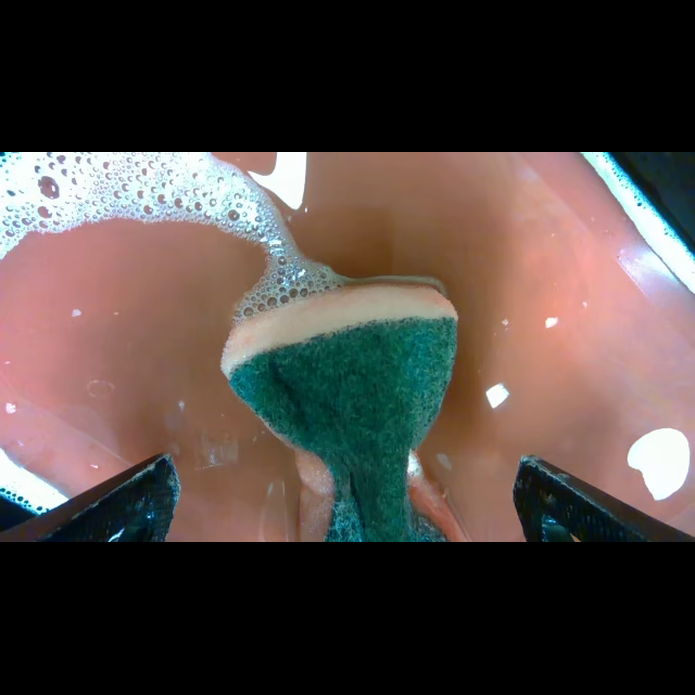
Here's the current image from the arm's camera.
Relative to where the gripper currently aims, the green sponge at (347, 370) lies 0.1cm to the right and 3.6cm up.
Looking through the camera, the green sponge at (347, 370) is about 7.4cm away.
